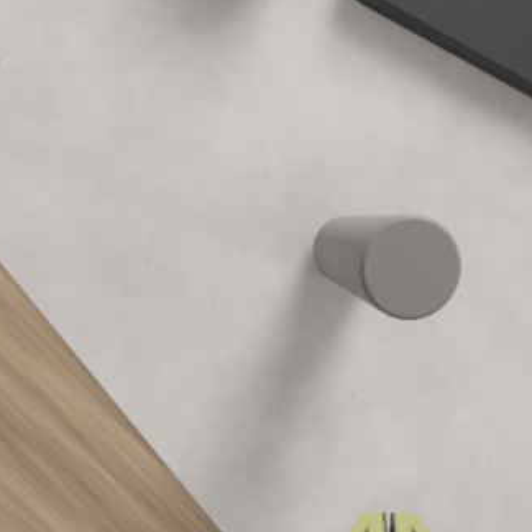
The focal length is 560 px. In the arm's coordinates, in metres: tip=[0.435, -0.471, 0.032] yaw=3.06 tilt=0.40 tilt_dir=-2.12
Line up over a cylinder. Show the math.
Cylinder: pixel (391, 261)
Spot straight below the gripper: (312, 379)
Offset right in the image ≈ 0.007 m
Offset up in the image ≈ 0.049 m
Image right, in the arm's axes = (cos(yaw), sin(yaw)) = (cos(3.06), sin(3.06)) = (-0.997, 0.082)
Image up, in the arm's axes = (-sin(yaw), cos(yaw)) = (-0.082, -0.997)
Move = offset right × image right + offset up × image up = 0.007 × (-0.997, 0.082) + 0.049 × (-0.082, -0.997) = (-0.011, -0.048) m
Goal = tip + move = (0.435, -0.471) + (-0.011, -0.048) = (0.424, -0.519) m
Length of the move = √((-0.011)² + (-0.048)²) = 0.049 m
Already lined up (within 0.02 m)? 0.049 ≥ 0.02, so no
